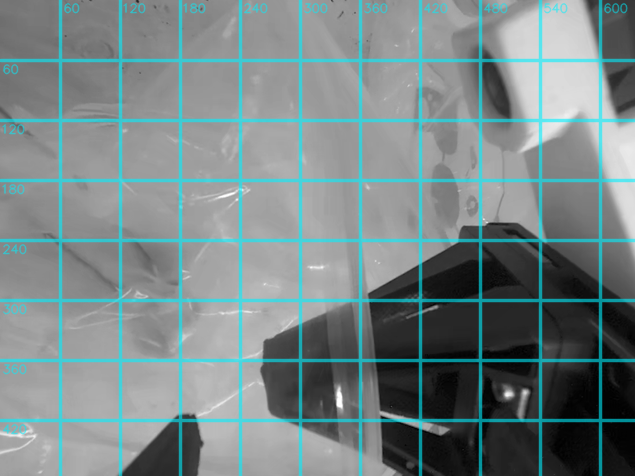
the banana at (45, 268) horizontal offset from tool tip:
left: 0.192 m
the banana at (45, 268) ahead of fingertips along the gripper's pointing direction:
0.145 m
